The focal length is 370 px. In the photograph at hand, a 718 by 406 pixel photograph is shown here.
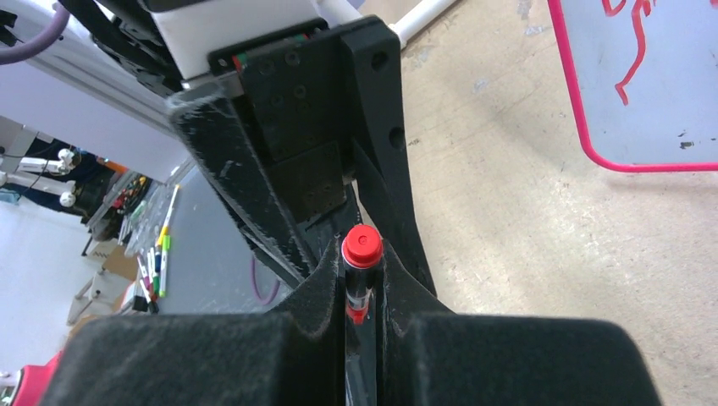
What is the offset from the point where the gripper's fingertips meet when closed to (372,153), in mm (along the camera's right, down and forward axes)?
(5, -49, 7)

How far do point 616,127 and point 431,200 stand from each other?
0.550 ft

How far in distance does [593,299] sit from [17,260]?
10.435 feet

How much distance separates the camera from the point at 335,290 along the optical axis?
0.097 m

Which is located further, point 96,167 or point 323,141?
point 96,167

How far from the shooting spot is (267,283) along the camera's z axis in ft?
1.537

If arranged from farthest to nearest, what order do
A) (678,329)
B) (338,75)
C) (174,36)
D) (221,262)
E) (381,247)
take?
1. (221,262)
2. (678,329)
3. (338,75)
4. (174,36)
5. (381,247)

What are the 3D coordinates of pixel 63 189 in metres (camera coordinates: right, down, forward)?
(-1.143, -0.069, 1.371)

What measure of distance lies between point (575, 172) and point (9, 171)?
140.0 centimetres

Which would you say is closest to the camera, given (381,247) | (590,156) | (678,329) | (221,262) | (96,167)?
(381,247)

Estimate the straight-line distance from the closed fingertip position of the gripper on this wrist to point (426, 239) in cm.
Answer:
20.5

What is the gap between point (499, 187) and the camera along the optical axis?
31.4cm

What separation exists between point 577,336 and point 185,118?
12.4cm

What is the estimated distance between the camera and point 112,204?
1.419 metres

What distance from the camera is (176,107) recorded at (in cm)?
11.8

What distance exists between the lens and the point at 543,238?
0.902ft

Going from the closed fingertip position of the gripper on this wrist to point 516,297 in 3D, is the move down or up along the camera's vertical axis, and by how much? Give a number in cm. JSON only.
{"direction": "down", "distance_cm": 4.0}

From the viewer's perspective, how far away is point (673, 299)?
213mm

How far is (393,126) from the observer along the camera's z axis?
153 mm

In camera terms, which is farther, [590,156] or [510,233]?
[510,233]

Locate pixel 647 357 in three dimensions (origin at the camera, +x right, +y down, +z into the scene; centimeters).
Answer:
(16.3, 8.7, 21.0)

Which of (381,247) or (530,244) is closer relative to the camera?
(381,247)

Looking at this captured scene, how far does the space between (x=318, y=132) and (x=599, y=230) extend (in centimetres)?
20.7

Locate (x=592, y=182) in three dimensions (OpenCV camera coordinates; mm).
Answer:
(165, -19, 267)

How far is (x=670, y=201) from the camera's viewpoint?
231 mm

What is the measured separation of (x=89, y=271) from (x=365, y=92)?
3.149m

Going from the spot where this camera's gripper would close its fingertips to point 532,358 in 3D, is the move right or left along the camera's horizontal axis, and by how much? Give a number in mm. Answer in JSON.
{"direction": "right", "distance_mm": 17}
